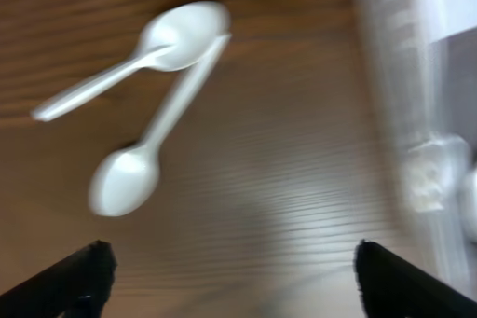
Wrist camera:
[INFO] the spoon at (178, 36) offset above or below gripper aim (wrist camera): up 0.051 meters
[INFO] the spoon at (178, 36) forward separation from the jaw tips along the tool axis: 0.150 meters
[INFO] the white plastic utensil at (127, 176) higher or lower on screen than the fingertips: higher
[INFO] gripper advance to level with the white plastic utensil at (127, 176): 0.136 meters
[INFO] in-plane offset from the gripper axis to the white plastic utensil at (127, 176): left 0.082 meters; down 0.053 meters
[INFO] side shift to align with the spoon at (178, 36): left 0.036 meters
